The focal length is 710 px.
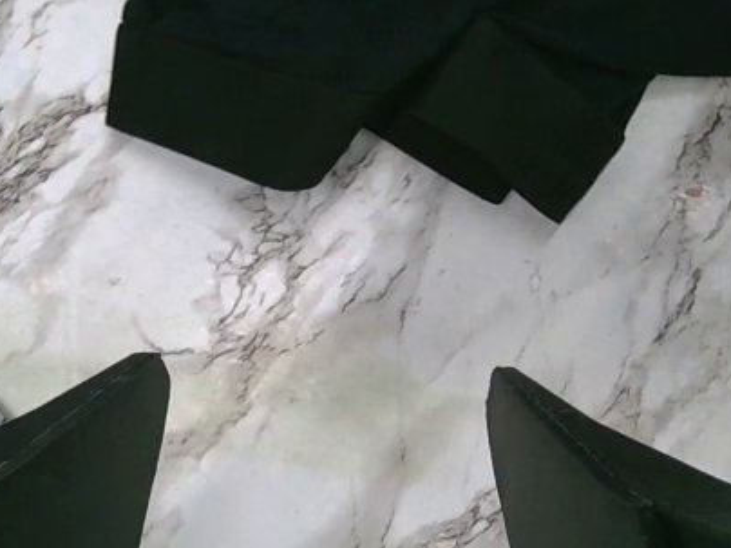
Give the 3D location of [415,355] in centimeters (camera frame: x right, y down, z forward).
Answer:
(1.9, 3.1, 26.7)

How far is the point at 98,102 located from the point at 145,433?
7.21 inches

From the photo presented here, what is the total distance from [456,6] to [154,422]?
0.167 m

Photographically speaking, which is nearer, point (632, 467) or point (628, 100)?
point (632, 467)

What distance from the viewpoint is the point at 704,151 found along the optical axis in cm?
25.9

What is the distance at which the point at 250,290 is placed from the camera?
0.889 ft

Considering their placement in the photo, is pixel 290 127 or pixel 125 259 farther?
pixel 125 259

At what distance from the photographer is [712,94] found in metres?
0.258

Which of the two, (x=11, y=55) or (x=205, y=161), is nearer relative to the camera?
(x=205, y=161)

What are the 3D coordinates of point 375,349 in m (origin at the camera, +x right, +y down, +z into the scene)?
(0.004, 0.029, 0.268)

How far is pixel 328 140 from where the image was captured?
0.240 metres

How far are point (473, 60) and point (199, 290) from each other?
0.131m

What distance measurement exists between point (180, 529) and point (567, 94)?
0.706 feet

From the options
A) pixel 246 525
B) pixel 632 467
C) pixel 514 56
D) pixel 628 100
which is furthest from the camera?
pixel 246 525

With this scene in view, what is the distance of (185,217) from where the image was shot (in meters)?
0.272

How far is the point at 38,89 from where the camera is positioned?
0.276m

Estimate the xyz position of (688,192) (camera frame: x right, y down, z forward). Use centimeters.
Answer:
(11.6, -2.9, 25.9)

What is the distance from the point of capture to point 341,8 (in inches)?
9.51

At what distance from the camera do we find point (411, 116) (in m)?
0.242

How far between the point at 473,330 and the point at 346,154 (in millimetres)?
81

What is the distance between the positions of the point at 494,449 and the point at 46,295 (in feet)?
0.680

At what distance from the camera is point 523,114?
0.234 m

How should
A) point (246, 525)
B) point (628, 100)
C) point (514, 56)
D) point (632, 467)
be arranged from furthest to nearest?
1. point (246, 525)
2. point (628, 100)
3. point (514, 56)
4. point (632, 467)
